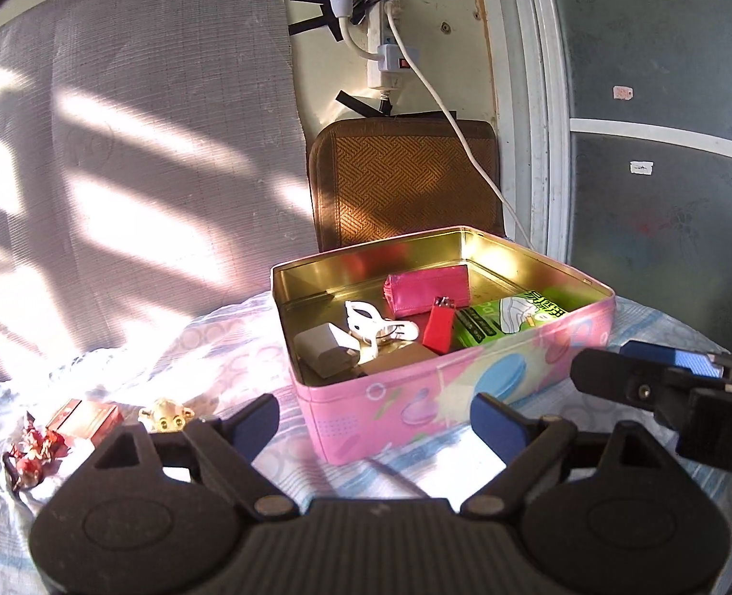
[request] depth check: the point at column 201, row 443 beyond the point at column 537, row 82? Reply YES or NO.
[reply] NO
[request] How much further from the camera does the point at column 83, row 354 appear to be than the point at column 85, row 443? I need it in inches.
[reply] Around 6.2 inches, I think.
[request] How far into the scene is the point at column 147, row 450, counting from the camera? I need it in inches.
[reply] Roughly 2.8 inches from the viewpoint.
[request] I want to know how far the point at column 428, row 170 is from the camera. I need it in inches.
[reply] Somewhere near 21.2 inches.
[request] So how far away from us is the point at column 178, row 68 in this picture? I need it in inches.
[reply] Maybe 13.9 inches.
